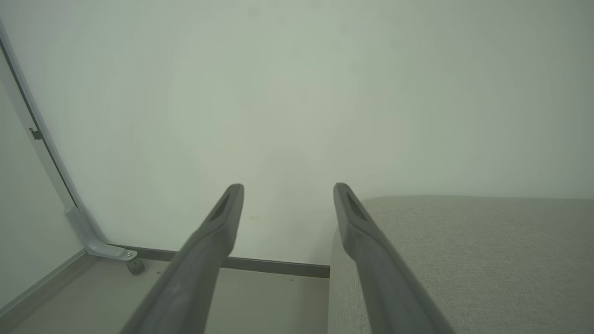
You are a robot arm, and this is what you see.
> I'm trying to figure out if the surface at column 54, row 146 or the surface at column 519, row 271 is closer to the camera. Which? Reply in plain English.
The surface at column 54, row 146 and the surface at column 519, row 271 differ in depth, and the closer of them is the surface at column 519, row 271.
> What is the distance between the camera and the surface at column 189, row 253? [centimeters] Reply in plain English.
The z-distance from the camera to the surface at column 189, row 253 is 7.3 centimetres.
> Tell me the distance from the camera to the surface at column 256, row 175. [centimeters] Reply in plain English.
The camera sees the surface at column 256, row 175 at a depth of 58.4 centimetres.
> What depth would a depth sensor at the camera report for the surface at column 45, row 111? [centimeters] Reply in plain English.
Looking through the camera, the surface at column 45, row 111 is about 61.8 centimetres away.
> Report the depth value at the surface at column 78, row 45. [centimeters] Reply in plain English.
Measured from the camera, the surface at column 78, row 45 is 51.3 centimetres away.
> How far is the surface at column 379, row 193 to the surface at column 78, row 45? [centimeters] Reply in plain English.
The surface at column 78, row 45 lies at a distance from the surface at column 379, row 193 of about 79.8 centimetres.
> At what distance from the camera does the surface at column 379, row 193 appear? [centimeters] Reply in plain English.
Along the camera's viewing axis, the surface at column 379, row 193 is 54.1 centimetres out.
